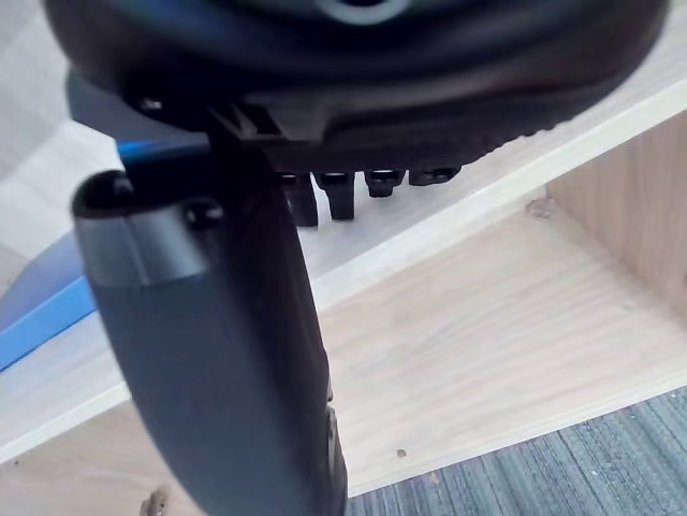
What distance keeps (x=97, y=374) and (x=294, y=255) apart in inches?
7.03

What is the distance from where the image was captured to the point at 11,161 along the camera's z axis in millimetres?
401

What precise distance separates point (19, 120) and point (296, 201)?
474 millimetres

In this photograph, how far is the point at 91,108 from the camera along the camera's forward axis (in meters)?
0.050

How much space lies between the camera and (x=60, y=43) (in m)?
0.046

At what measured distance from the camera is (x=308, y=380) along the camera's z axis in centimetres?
7.3

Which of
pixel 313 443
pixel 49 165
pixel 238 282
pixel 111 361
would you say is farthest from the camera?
pixel 49 165

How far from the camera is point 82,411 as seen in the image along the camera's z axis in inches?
6.77

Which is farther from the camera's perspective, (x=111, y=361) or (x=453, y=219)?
(x=111, y=361)

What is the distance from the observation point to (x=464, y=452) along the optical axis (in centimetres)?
42.7

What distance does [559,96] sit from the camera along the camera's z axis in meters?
0.051

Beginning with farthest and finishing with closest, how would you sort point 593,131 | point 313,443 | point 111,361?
1. point 111,361
2. point 593,131
3. point 313,443

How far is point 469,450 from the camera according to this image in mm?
426

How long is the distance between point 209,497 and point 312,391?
2.9cm

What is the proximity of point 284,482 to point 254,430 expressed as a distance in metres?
0.017

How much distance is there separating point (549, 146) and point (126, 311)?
0.122 metres

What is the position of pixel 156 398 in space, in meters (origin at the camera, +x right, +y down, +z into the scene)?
(-0.035, 0.025, 0.058)

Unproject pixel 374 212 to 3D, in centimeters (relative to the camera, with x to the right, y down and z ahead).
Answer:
(1.0, -2.1, 13.4)

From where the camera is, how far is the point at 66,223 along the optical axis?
46.4 cm

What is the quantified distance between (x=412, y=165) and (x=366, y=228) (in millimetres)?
60

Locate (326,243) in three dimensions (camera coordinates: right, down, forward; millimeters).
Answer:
(-10, -8, 137)

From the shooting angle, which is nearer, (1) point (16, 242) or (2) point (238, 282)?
(2) point (238, 282)

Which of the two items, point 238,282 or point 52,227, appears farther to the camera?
point 52,227
